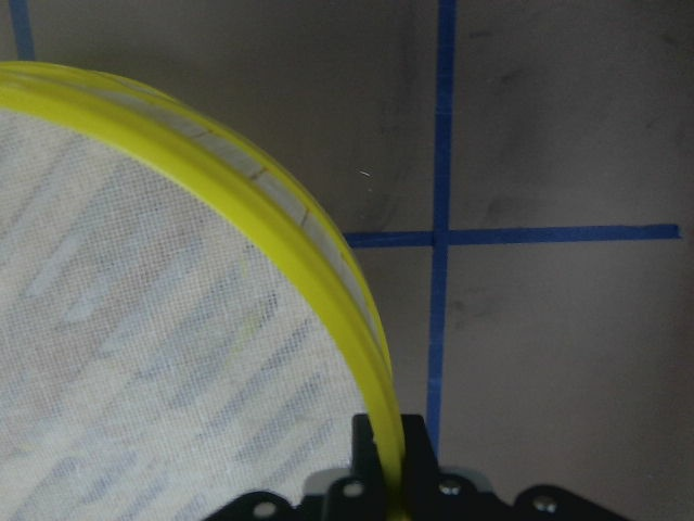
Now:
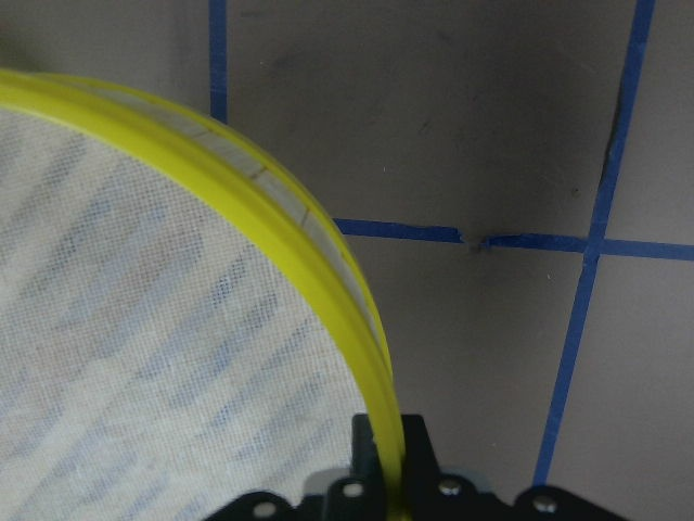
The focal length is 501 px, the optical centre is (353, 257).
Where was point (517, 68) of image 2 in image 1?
out of view
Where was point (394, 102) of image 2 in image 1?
[618, 107]
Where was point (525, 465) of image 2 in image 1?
out of view
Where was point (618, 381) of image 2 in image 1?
out of view
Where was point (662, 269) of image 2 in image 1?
out of view
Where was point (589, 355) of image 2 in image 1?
out of view
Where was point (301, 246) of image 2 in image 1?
moved
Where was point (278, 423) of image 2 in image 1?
moved
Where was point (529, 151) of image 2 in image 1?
out of view
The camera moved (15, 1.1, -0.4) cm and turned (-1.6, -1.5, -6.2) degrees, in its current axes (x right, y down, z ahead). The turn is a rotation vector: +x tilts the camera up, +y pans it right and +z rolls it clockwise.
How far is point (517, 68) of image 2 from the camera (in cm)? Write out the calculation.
In image 1: out of view, so can't triangulate
Estimated depth ≈ 28.5 cm
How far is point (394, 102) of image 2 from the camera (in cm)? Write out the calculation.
In image 1: (618, 107)
Lens distortion: small
With the camera's turn undone = (618, 107) rotated by (1.6, 1.5, 6.2) degrees = (653, 120)
Shift in x = 653 - 394 = 259 px
Pixels from centre = 653 - 353 = 300 px
Depth = (focal length · move right - pixels from centre · move ahead) / shift = (501 · 15 - 300 · (-0.4)) / 259 = (7515 - (-120)) / 259 = 7635 / 259 = 29.5 cm
